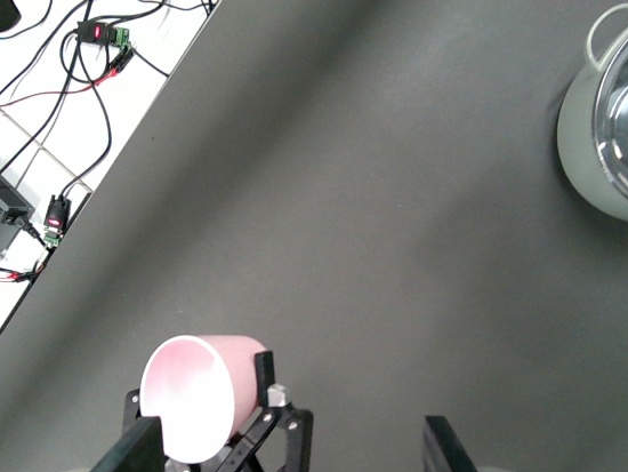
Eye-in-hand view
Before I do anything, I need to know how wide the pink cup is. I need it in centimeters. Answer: 8.5 cm
